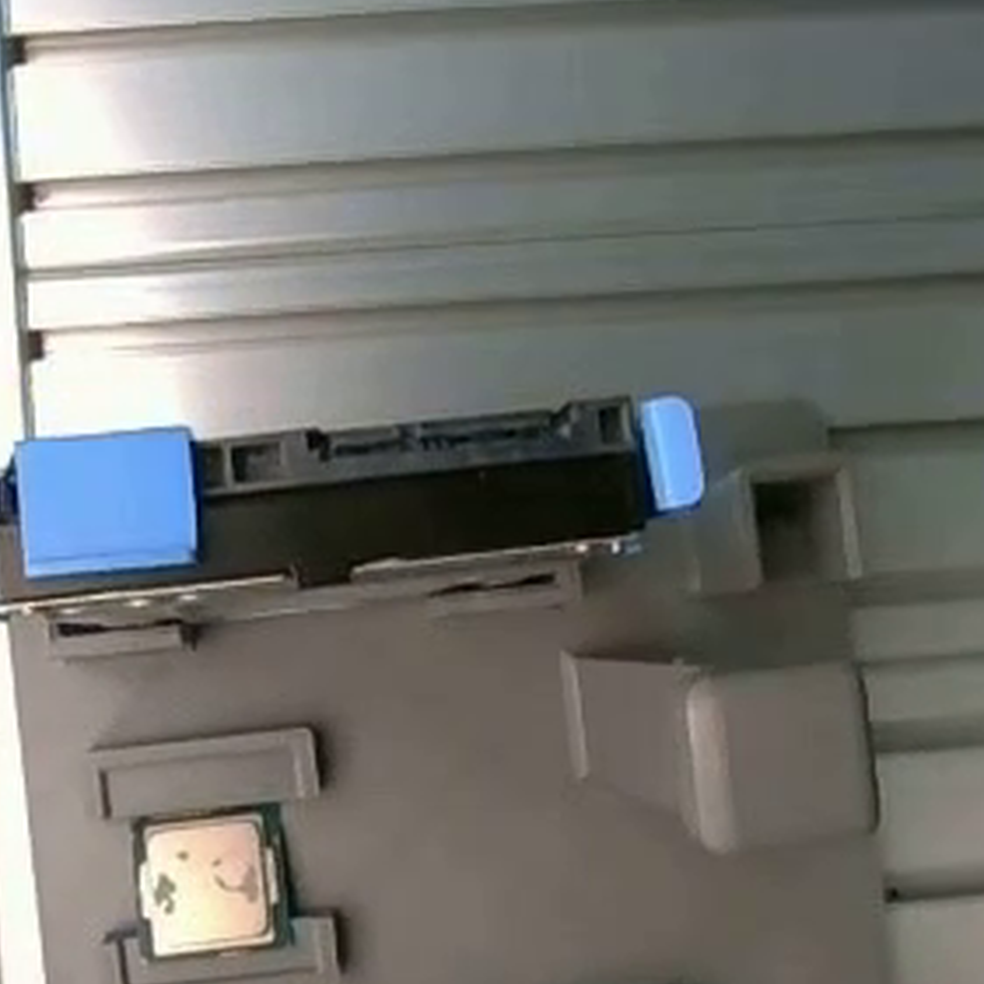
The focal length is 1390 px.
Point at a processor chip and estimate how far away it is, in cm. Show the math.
Pixel: (208, 870)
Edge pixels: (142, 890), (279, 879)
Size in pixels = sqrt((279 - 142)^2 + (890 - 879)^2) = 137 px
True size: about 3.4 cm
Distance = focal length * true size / size in pixels = 1390 * 3.4 / 137 = 34.5 cm
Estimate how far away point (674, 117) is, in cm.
37.0
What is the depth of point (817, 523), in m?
0.337
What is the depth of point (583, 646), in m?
0.358
